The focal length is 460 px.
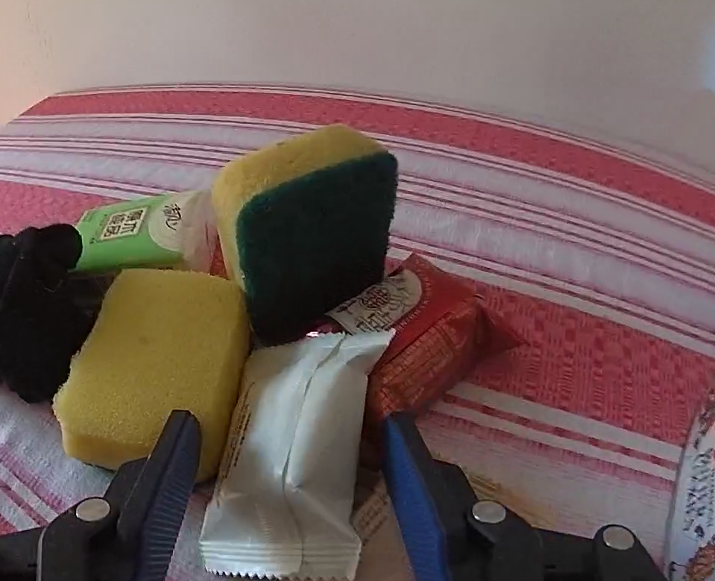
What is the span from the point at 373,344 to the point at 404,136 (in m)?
0.183

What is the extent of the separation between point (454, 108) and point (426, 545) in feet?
0.962

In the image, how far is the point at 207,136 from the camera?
0.898 feet

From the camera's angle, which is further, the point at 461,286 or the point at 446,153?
the point at 446,153

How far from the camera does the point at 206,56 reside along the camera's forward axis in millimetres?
355

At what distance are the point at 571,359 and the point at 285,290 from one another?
3.99 inches

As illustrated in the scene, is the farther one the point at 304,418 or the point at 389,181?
the point at 389,181

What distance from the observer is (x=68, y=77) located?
404 mm

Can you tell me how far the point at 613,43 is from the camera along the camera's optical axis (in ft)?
0.822

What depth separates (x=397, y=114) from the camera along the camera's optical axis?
29.3 cm

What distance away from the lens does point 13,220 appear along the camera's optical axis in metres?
0.218

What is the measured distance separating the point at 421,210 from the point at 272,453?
14.2cm

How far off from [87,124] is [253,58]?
15.2 centimetres

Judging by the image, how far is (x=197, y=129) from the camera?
0.284 meters

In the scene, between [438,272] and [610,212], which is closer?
[438,272]

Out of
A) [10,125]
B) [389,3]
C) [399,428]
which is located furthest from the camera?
[10,125]

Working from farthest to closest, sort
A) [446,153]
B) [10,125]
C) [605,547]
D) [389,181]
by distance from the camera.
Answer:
[10,125] > [446,153] > [389,181] > [605,547]

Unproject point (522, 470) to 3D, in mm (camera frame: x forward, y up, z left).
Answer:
(120, -51, -49)

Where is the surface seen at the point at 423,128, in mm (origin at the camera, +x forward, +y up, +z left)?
(277, 102, -44)

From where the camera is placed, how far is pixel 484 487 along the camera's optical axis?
0.357 feet

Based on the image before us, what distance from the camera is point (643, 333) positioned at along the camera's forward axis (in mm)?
156

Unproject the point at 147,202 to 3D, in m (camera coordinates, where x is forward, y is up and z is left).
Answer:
(0.169, 0.036, 0.084)

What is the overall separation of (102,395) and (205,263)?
74mm
